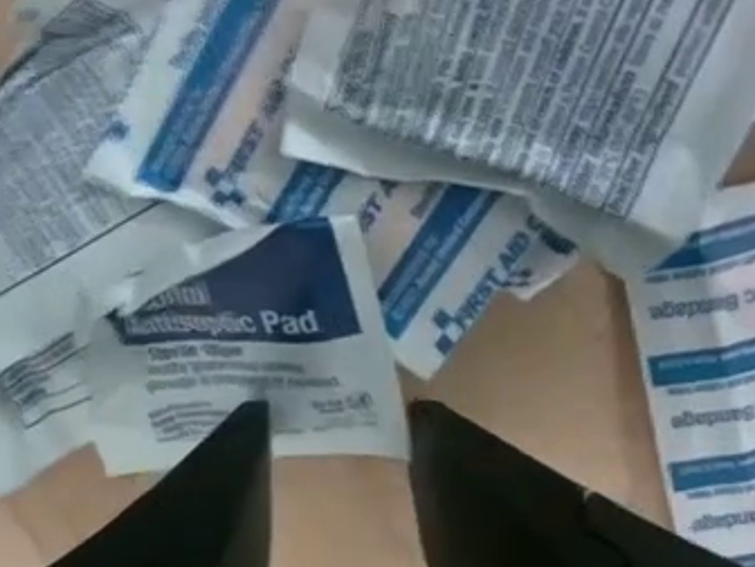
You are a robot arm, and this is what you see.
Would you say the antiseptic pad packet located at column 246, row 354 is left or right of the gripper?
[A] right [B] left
[B] left
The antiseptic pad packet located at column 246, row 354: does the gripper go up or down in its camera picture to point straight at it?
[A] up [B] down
[A] up
